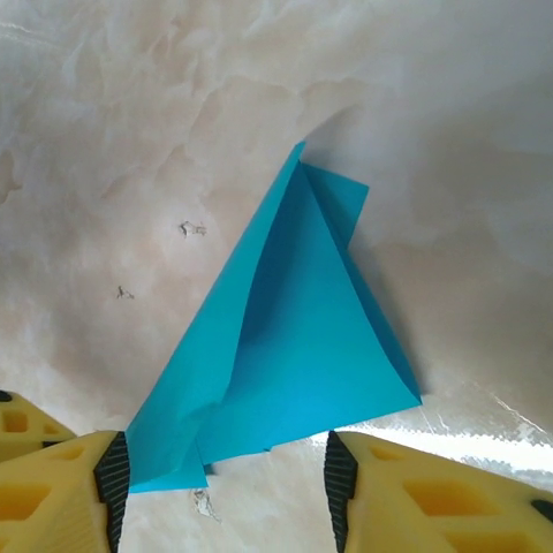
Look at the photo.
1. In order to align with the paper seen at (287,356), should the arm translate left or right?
right
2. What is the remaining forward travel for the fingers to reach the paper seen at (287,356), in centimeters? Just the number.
5.1
